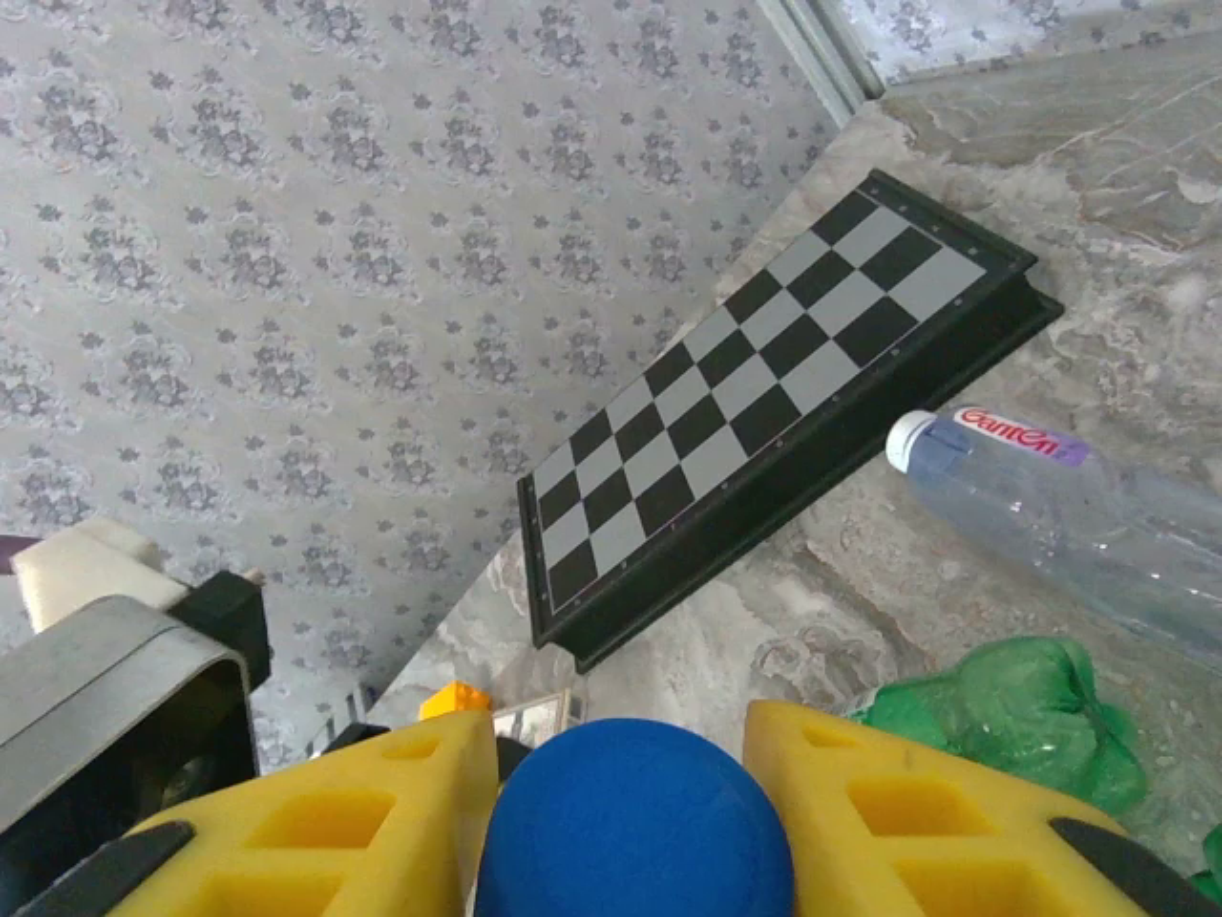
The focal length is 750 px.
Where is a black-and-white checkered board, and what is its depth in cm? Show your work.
Pixel: (867, 276)
Edges: (541, 531), (939, 225)
Apparent size = √((939 - 541)² + (531 - 225)²) = 502 px
Physical size ≈ 32.6 cm
Depth = focal length · physical size / apparent size = 750 · 32.6 / 502 = 48.7 cm
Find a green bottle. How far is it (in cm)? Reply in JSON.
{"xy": [1020, 711], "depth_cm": 23.9}
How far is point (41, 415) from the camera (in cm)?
51.9
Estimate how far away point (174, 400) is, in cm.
55.4
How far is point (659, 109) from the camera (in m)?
0.644
